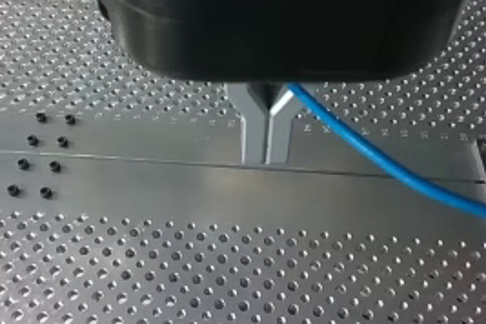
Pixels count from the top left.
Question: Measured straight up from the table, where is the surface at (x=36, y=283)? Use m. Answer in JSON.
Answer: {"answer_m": 0.000}

